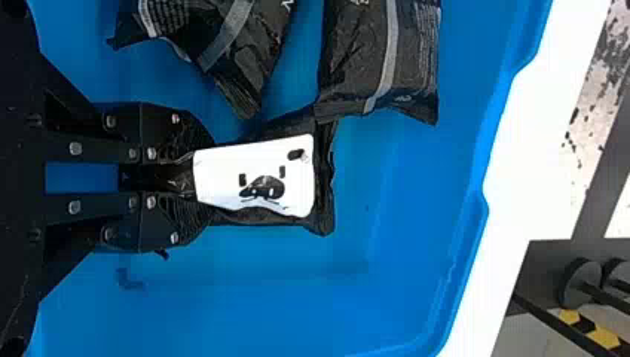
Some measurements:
Query: Please tell me the depth of point x=583, y=325 as seen from the camera. Reply in plain English.
Result: It's 5.9 feet away.
Query: More than 10 feet between the camera and point x=614, y=198? (Y/N)
Result: N
Query: What's the depth to point x=611, y=231? Reply in plain English.
Result: Estimated at 5.9 feet.
Query: Checking: how far is point x=589, y=211 from my camera right now? Reply in plain English.
Result: Point x=589, y=211 sits about 5.5 feet away.
Query: Please verify whether the lens is less than 9 feet from point x=534, y=326. (Y/N)
Result: Y
Query: How far away does point x=531, y=320 sit from the point where this was shot? Reply in plain English.
Result: Around 5.8 feet.
Query: What distance separates point x=537, y=342 from the camera? Reply in plain English.
Result: Close to 6.0 feet.
